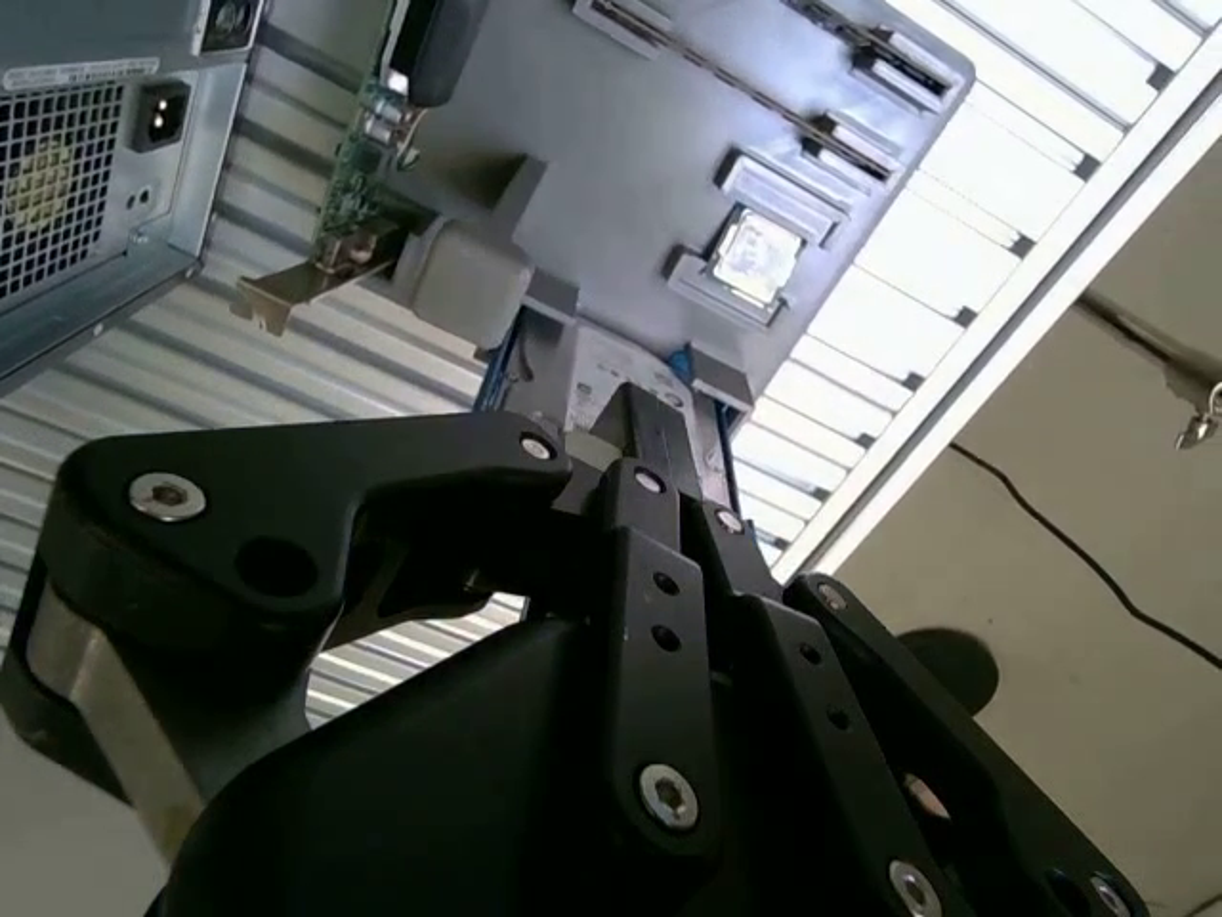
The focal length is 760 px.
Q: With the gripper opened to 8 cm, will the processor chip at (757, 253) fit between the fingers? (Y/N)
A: Y.
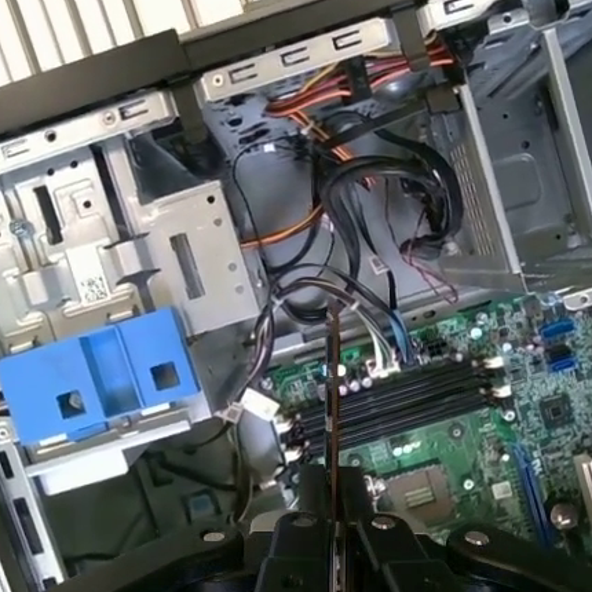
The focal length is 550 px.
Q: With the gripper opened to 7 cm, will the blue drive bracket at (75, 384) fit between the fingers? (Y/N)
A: Y.
